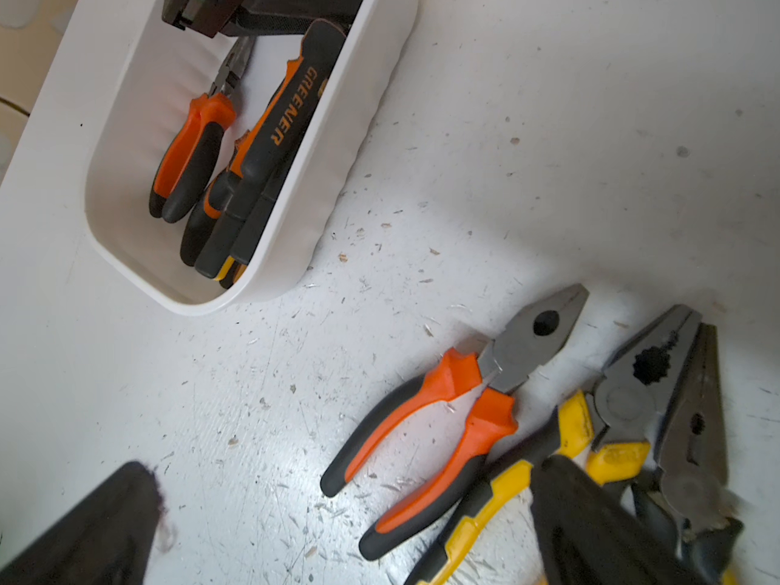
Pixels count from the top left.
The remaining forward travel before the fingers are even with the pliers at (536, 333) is 9cm.
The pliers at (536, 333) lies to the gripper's right.
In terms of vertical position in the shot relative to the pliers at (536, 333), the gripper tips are further down.
